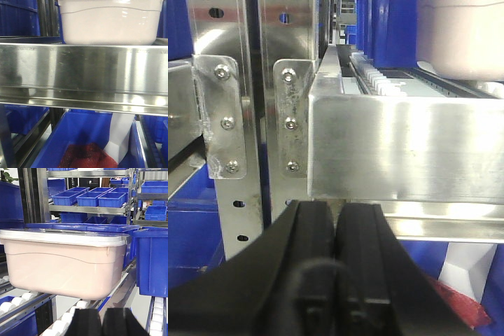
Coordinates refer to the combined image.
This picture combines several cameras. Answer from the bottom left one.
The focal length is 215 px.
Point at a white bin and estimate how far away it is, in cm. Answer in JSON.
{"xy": [63, 265], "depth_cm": 48.6}
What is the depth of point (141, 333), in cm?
9.2
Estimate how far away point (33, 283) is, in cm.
53.0
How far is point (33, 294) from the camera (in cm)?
53.6
